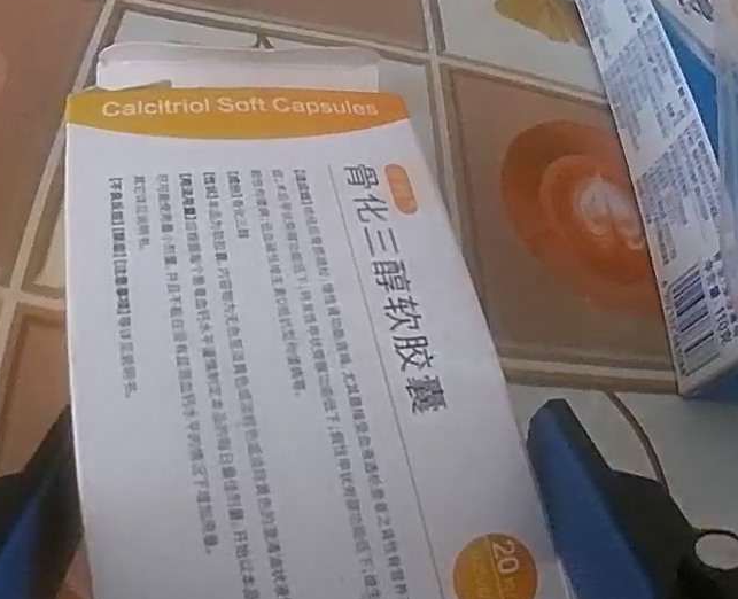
Input: Does the spot at pixel [711, 510] fall at a range of less than 400 mm from the camera?
Output: Yes
Input: Can you tell how far the capsule box at [305, 412] is from the camera?
Output: 104 mm
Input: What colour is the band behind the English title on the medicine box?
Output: The band is orange-yellow.
Input: Camera-to-point at [661, 148] range?
Output: 188 mm
Input: Estimate the camera's range to the spot at pixel [471, 580].
Output: 96 mm
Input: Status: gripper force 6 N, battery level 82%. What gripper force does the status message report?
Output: The reported gripper force is 6 N.
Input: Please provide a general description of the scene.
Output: A medicine box printed with English and Chinese text lies between the jaws of a gripper. The surface beneath has a tiled pattern that includes a picture of a cup of coffee. Part of another printed package with a barcode is visible on the right.
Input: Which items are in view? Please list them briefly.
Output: Medicine box, package with barcode, gripper jaws, patterned surface.
